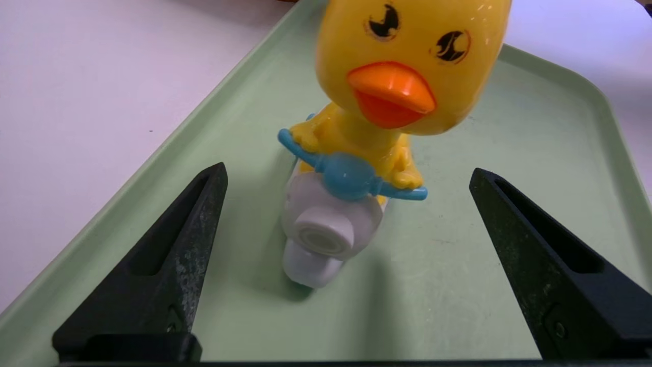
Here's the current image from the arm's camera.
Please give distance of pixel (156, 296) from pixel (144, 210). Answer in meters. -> around 0.089 m
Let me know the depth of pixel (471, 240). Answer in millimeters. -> around 172 mm
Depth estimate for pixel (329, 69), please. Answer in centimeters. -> around 8.6 cm
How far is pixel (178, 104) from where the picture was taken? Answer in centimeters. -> around 18.6 cm
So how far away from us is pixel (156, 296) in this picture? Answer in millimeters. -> around 67 mm
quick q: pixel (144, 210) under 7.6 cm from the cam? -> no
